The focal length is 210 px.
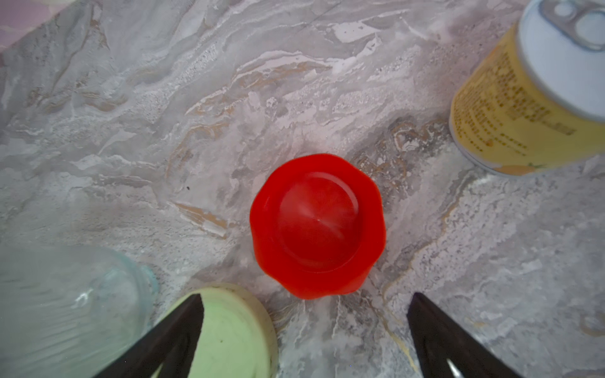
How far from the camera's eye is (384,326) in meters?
0.129

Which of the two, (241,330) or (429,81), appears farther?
(429,81)

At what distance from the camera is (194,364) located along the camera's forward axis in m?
0.133

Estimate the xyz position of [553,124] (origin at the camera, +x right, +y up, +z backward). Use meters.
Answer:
(0.111, 0.025, -0.094)

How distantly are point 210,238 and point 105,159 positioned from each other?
0.126 meters

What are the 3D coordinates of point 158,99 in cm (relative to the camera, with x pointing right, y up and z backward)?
(-13.3, 7.4, -19.6)

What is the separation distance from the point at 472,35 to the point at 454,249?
0.153 meters

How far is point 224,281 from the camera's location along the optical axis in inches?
5.88

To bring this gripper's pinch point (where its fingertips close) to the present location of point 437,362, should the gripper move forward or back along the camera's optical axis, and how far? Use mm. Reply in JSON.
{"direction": "back", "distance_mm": 23}

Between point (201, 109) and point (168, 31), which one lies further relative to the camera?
point (168, 31)

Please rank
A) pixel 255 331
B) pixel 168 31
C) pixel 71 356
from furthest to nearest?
pixel 168 31, pixel 71 356, pixel 255 331

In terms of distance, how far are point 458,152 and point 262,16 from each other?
0.200m

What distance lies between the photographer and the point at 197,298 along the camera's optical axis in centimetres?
9.4

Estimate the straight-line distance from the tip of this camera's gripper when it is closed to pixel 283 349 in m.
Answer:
0.062

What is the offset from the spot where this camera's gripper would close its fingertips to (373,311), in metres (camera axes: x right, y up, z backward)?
(0.044, -0.022, -0.037)

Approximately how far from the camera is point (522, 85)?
96 mm

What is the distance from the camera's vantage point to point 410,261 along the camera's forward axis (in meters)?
0.135

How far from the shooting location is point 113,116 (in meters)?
0.199

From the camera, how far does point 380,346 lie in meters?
0.127

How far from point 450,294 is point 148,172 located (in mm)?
237

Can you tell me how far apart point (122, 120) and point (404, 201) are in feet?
0.824

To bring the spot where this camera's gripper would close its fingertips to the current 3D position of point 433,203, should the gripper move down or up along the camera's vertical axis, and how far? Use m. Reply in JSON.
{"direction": "up", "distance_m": 0.040}

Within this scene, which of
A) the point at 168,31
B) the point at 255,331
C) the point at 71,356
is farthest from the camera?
the point at 168,31

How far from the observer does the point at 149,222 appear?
0.168 meters

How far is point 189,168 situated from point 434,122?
0.192 m

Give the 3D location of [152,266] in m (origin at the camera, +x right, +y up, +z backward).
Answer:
(-0.113, -0.057, -0.160)

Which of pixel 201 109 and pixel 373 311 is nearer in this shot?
pixel 373 311
